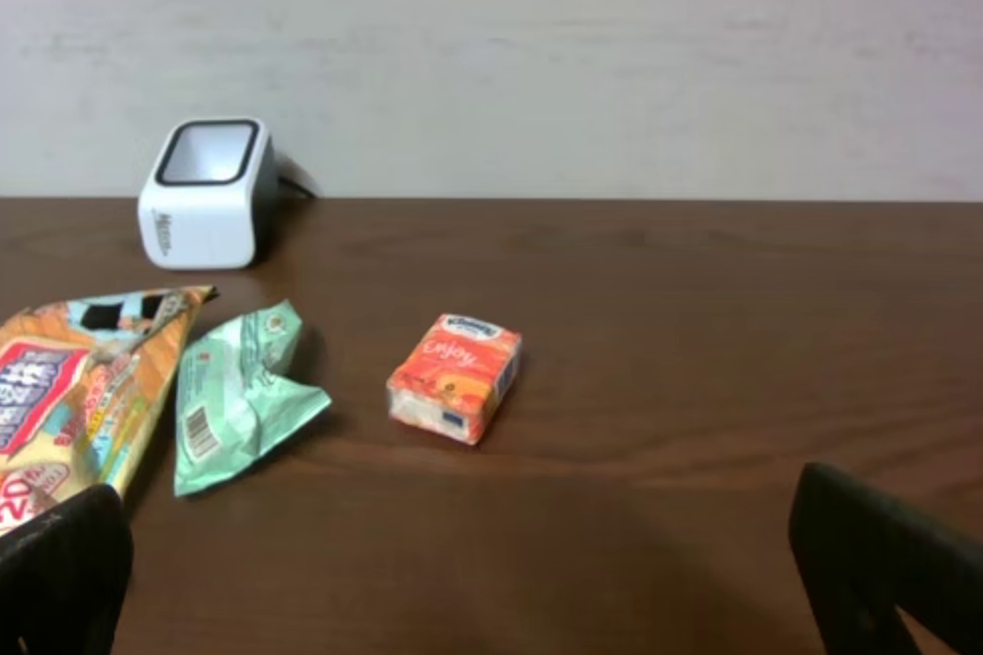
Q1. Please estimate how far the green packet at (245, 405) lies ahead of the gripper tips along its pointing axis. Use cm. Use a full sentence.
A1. For the fingertips to be even with the green packet at (245, 405), the arm must advance 19.0 cm.

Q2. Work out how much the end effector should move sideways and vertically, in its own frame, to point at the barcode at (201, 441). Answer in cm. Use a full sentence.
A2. The sideways and vertical offset from the gripper's axis to the barcode at (201, 441) is 11.8 cm left and 11.9 cm down.

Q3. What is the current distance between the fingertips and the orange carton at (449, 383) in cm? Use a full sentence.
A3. From the end effector fingertips to the orange carton at (449, 383) it is 23.6 cm.

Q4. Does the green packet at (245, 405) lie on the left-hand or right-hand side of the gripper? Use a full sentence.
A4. With respect to the fingers, the green packet at (245, 405) is located on the left.

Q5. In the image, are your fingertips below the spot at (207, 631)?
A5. No.

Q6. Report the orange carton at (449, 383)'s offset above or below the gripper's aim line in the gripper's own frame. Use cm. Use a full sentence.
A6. The up/down offset of the orange carton at (449, 383) from the tool axis, in gripper coordinates, is 10.5 cm down.

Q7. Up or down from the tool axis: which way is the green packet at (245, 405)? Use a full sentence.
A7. In gripper coordinates, pointing straight at the green packet at (245, 405) requires the gripper to move down.

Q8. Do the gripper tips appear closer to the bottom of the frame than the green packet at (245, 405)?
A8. Yes.

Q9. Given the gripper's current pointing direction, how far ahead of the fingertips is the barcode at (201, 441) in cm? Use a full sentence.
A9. The forward distance from the fingertips along the gripper's pointing direction to the barcode at (201, 441) is 18.1 cm.

